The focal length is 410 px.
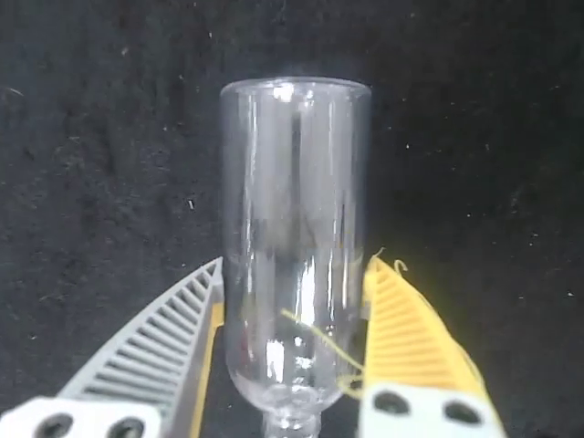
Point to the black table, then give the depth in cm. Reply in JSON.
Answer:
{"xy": [109, 137], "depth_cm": 14.1}

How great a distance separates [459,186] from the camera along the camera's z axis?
143 millimetres

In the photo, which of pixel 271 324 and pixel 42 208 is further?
pixel 42 208

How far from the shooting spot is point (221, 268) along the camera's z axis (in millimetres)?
125

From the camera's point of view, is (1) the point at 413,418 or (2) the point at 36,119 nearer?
(1) the point at 413,418

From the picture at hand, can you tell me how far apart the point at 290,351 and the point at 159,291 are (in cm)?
7.2

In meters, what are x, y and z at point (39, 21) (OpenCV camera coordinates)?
(-0.075, -0.060, 0.129)

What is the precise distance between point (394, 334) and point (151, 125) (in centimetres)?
10.0

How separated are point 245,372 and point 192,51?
98 millimetres

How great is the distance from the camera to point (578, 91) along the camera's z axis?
0.130 meters

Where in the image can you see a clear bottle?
(297,182)

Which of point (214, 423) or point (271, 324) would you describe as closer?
point (271, 324)

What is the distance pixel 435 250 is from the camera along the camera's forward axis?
0.152 m

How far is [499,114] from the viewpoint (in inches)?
5.25

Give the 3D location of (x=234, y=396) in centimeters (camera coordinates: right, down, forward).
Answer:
(-2.1, 8.0, 18.1)

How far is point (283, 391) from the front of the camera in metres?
0.115

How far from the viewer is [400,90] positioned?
13.2 centimetres

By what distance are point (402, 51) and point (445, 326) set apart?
10.5cm

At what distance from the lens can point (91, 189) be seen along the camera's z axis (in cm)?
14.9
